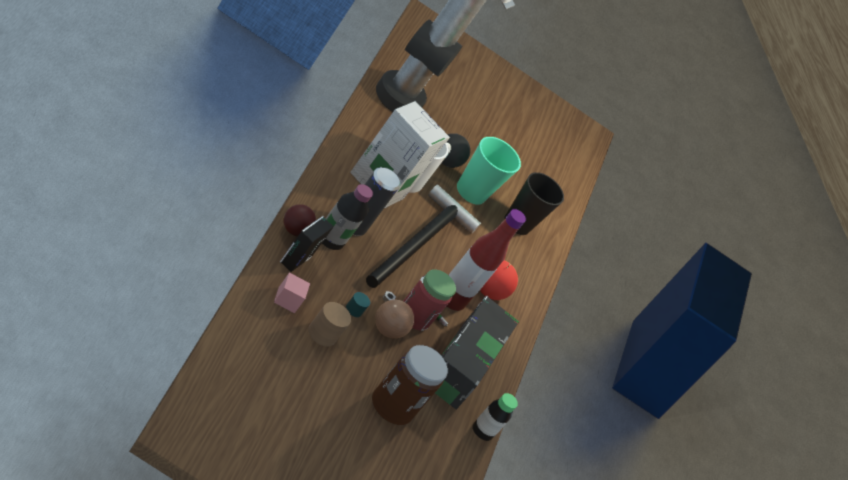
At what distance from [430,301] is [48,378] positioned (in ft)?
3.33

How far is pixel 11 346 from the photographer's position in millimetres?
3784

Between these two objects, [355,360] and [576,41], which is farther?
[576,41]

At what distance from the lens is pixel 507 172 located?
3463mm

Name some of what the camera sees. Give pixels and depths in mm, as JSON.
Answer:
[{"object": "ball", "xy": [457, 151], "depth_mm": 3524}, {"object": "bottle", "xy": [495, 417], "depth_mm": 3078}]

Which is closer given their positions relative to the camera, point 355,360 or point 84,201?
point 355,360

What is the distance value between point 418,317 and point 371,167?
0.34 metres

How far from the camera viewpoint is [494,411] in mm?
3077

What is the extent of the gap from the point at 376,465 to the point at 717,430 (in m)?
2.04

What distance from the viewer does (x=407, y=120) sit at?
3.30 metres

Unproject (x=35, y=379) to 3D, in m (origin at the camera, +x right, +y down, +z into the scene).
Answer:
(-0.794, 0.285, 3.759)

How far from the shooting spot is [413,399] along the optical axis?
297.9cm

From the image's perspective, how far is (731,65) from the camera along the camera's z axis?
241.51 inches

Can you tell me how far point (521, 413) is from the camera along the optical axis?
4453 mm

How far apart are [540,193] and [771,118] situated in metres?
2.67

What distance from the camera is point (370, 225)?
3283 millimetres

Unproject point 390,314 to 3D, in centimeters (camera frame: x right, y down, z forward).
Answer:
(-5.7, 12.6, 311.8)

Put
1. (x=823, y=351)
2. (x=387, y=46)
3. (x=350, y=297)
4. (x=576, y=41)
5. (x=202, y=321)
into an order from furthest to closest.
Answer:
(x=576, y=41)
(x=823, y=351)
(x=202, y=321)
(x=387, y=46)
(x=350, y=297)
